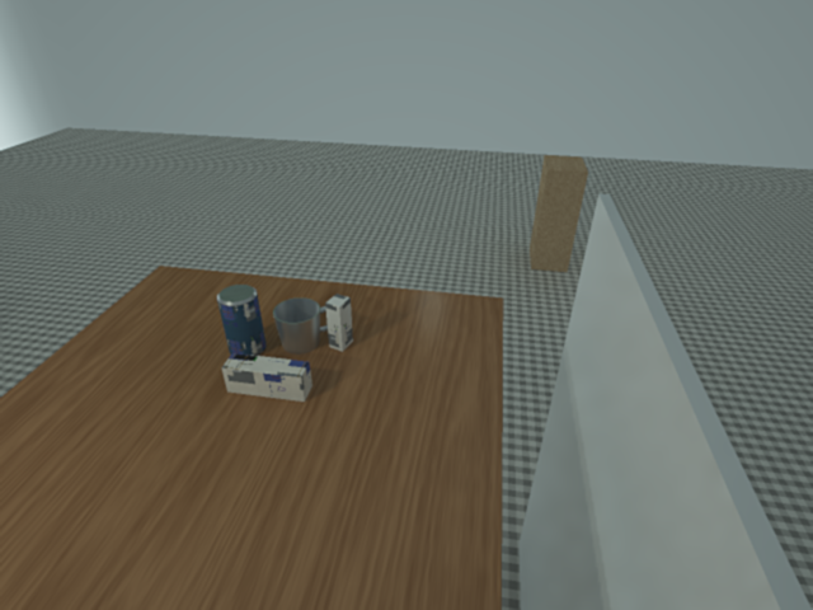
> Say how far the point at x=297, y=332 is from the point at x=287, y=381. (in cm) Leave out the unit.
11.4
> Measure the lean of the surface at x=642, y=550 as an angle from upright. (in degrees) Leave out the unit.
0
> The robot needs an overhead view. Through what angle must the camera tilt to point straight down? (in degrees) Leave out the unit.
57
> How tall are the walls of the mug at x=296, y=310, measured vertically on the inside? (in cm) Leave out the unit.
6.8
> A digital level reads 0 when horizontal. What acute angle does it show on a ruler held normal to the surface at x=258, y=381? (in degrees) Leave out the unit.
0
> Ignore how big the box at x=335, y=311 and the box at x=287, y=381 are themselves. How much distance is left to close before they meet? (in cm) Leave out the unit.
10.1
